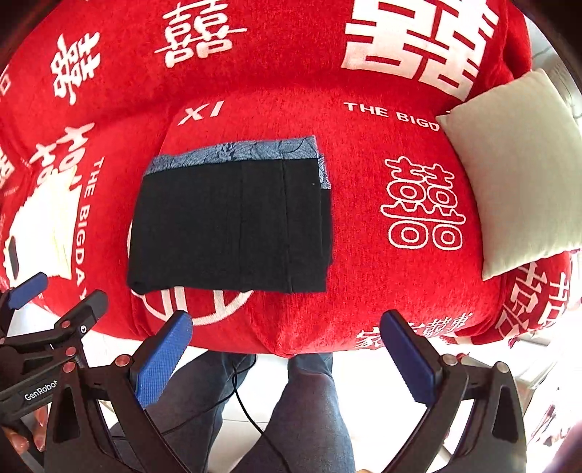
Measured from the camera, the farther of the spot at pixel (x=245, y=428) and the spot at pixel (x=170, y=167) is the spot at pixel (x=245, y=428).
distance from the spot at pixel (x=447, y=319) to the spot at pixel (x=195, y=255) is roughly 0.41 m
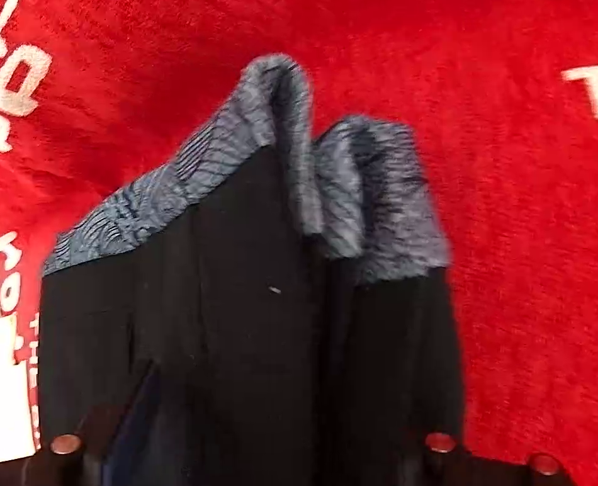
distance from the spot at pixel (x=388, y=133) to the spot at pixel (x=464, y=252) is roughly 0.06 m
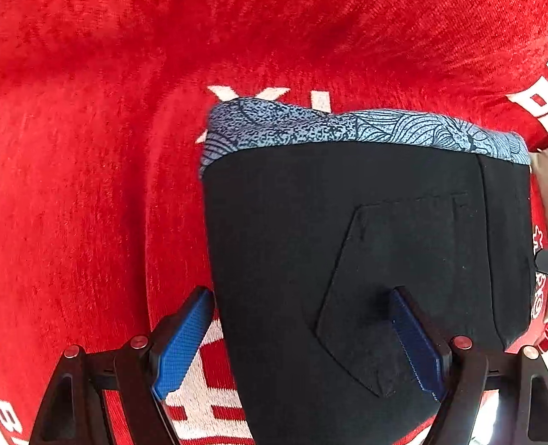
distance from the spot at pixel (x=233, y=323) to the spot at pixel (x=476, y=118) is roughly 0.33 m
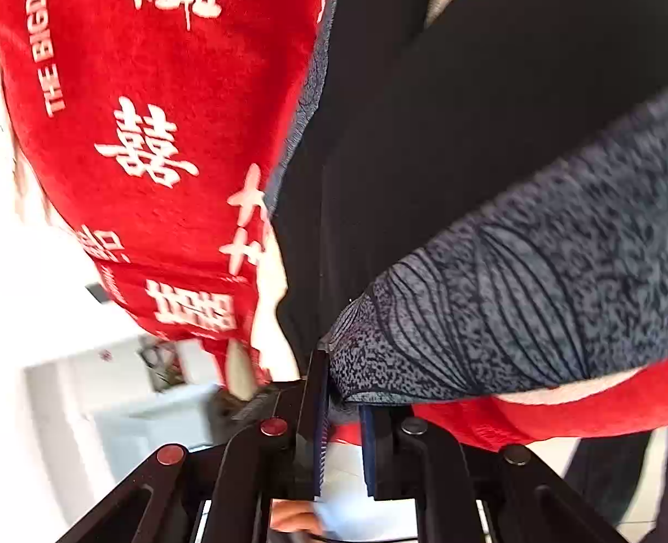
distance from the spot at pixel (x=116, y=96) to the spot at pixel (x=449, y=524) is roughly 0.62 m
